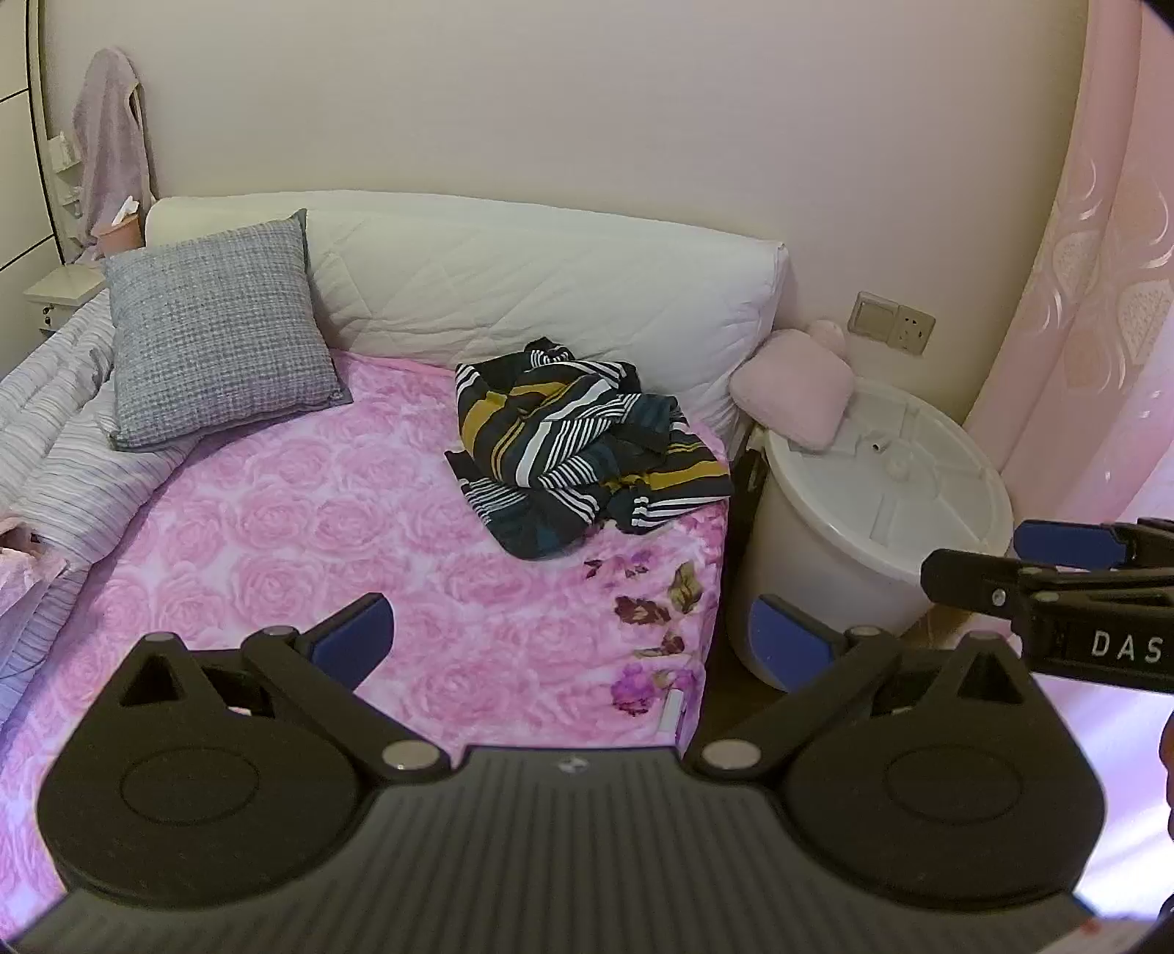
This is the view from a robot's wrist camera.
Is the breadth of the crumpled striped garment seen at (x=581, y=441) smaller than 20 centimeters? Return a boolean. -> False
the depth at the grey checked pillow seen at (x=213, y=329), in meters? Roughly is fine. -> ~0.79 meters.
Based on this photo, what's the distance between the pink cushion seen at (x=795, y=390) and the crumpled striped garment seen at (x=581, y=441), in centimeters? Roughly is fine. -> ~37 centimeters.
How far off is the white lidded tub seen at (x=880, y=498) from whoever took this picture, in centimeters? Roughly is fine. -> ~78 centimeters.
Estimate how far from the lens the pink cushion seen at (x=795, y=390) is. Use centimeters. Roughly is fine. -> ~83 centimeters.
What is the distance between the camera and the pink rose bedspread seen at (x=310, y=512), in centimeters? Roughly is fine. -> ~73 centimeters.
